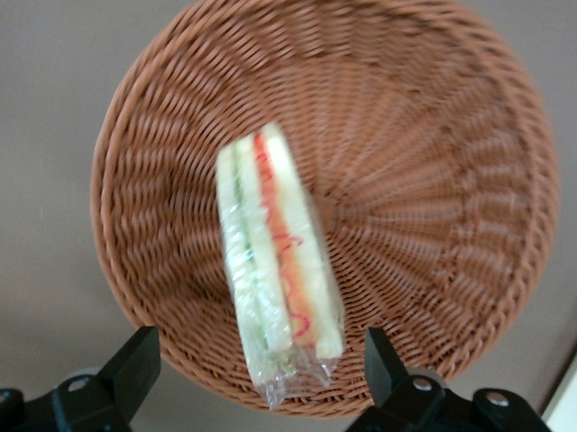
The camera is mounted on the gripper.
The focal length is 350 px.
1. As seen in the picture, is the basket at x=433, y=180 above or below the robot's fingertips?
Above
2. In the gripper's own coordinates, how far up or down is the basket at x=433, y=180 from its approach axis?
Up 6.6 cm
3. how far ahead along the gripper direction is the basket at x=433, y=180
10.2 cm
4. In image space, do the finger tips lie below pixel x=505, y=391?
No
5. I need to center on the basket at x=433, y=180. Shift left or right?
Right
